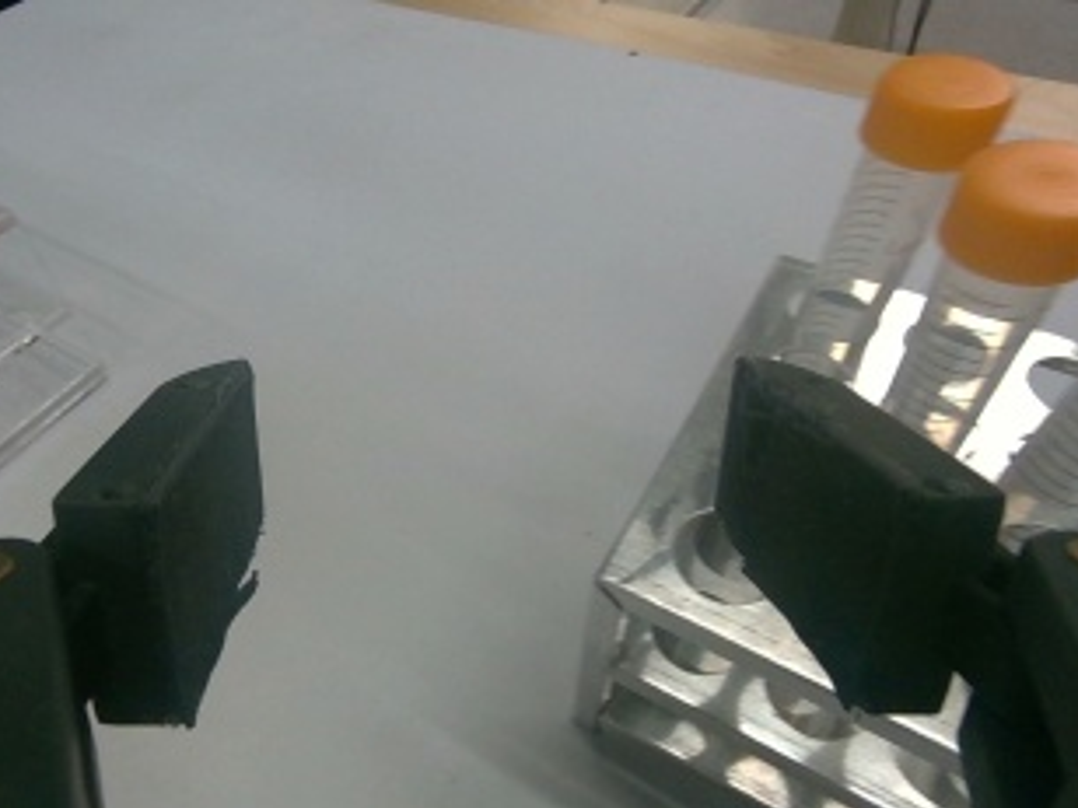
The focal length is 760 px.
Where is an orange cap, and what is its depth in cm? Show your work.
Position in the image: (946, 96)
Edge pixels: (908, 165), (963, 56)
Span in pixels = √((963 − 908)² + (165 − 56)²) = 122 px
Physical span ≈ 2.1 cm
Depth = focal length × physical span / span in pixels = 760 × 2.1 / 122 = 13.1 cm
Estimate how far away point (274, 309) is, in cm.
29.3
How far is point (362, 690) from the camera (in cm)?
19.5
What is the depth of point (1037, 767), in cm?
6.1
